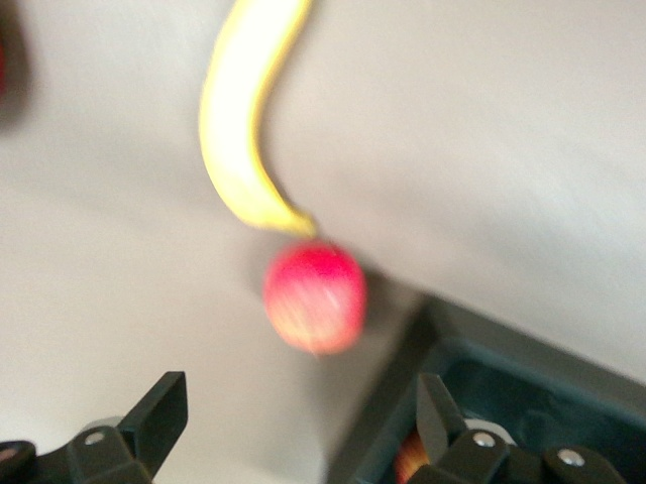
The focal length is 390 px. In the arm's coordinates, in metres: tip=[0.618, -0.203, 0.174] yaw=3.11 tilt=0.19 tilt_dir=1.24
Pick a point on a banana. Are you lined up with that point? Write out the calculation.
Banana: pixel (260, 29)
Going straight down, the gripper lands at: (319, 297)
Offset right in the image ~ -0.039 m
Offset up in the image ~ 0.176 m
Image right, in the arm's axes = (cos(yaw), sin(yaw)) = (cos(3.11), sin(3.11)) = (-1.000, 0.032)
Image up, in the arm's axes = (-sin(yaw), cos(yaw)) = (-0.032, -1.000)
Move = offset right * image right + offset up * image up = -0.039 * (-1.000, 0.032) + 0.176 * (-0.032, -1.000) = (0.033, -0.177) m
New position = tip + move = (0.618, -0.203) + (0.033, -0.177) = (0.651, -0.380) m
Length of the move = sqrt(0.033**2 + (-0.177)**2) = 0.180 m
Lined up (within 0.02 m)? 0.180 >= 0.02, so no
